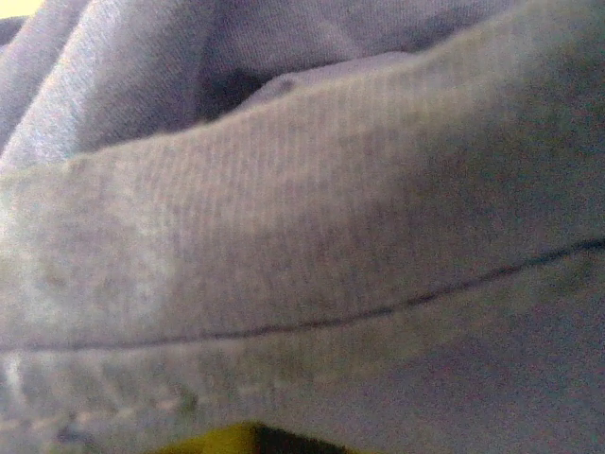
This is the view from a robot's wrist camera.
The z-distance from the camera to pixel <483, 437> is 5.8 cm.
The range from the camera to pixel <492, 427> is 5.8 cm.
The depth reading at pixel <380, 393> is 6.2 cm.
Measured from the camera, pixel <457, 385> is 6.0 cm away.
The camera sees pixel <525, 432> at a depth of 5.8 cm.
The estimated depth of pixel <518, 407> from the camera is 5.9 cm.
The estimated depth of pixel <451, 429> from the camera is 5.9 cm.
